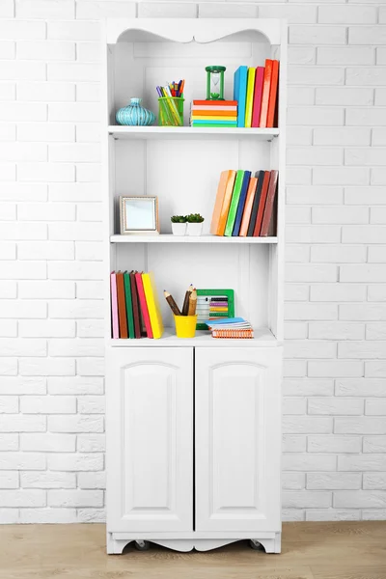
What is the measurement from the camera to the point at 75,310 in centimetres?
290

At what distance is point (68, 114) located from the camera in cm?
283

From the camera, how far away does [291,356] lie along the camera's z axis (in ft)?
9.64

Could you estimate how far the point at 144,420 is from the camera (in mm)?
2627

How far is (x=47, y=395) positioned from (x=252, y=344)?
93cm

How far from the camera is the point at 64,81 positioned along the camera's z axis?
111 inches

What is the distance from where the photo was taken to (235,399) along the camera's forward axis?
2633 mm

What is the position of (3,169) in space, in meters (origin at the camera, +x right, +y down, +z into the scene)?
(-0.78, -0.49, 2.84)

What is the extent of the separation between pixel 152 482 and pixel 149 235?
3.09 ft

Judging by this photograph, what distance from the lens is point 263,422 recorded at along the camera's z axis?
2.64 m

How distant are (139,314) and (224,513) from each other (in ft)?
2.76

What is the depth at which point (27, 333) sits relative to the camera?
9.53ft

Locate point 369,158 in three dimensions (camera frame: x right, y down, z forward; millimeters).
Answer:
(733, -544, 2871)

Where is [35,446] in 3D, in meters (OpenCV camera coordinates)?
(-0.67, 0.67, 2.95)

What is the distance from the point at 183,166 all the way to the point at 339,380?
44.2 inches

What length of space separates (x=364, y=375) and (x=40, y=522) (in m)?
1.53

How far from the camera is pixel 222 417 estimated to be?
2.64 meters

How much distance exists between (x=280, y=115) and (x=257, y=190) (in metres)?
0.29
